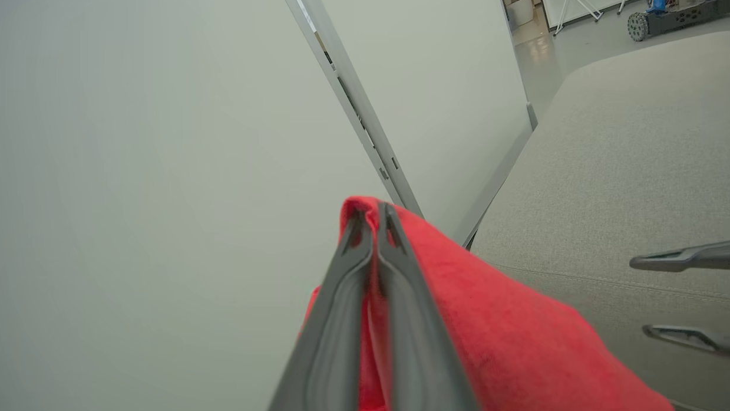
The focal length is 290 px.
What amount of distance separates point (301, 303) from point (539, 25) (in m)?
4.24

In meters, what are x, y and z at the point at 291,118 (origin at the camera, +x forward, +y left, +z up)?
(0.617, 0.156, 0.185)

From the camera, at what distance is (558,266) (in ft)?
1.52

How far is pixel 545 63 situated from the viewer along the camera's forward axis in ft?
7.66

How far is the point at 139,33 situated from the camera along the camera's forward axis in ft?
1.45

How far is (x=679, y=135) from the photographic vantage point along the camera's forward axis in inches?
20.23

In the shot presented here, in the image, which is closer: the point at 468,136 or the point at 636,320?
the point at 636,320

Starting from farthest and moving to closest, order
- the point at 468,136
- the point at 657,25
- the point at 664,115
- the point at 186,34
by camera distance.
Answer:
the point at 657,25, the point at 468,136, the point at 664,115, the point at 186,34

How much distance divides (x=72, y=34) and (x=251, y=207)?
14.32 inches

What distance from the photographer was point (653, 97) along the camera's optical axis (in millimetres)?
652

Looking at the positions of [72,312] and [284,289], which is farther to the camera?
[284,289]

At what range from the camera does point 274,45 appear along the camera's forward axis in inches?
23.15

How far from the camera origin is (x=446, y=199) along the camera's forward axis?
0.96 meters

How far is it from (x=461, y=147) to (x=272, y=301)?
2.563 ft

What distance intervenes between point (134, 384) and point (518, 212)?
0.77m

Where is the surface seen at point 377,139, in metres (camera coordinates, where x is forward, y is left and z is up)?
(0.772, -0.033, 0.176)

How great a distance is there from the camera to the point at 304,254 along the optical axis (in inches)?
25.23
